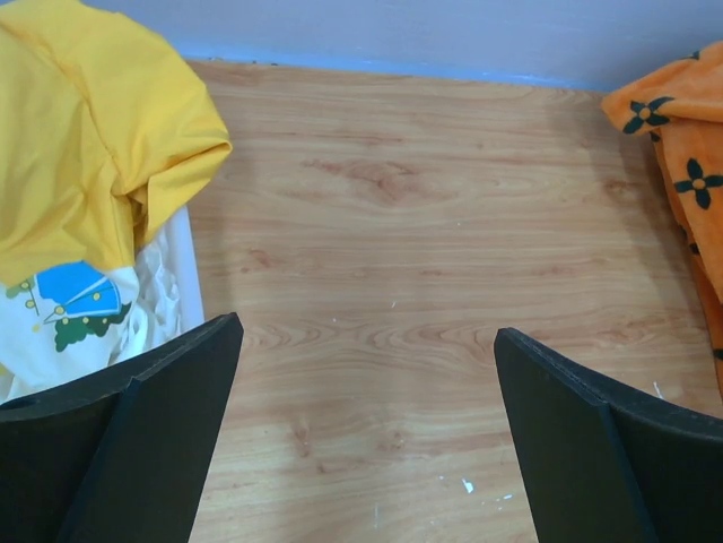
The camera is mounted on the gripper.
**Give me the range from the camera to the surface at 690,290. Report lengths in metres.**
0.546m

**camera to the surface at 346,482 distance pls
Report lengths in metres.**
0.405m

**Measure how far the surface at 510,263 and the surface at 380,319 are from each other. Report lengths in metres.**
0.169m

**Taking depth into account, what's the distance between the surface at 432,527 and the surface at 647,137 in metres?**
0.576m

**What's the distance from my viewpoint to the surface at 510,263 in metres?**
0.506m

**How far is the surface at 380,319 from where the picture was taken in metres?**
0.457m

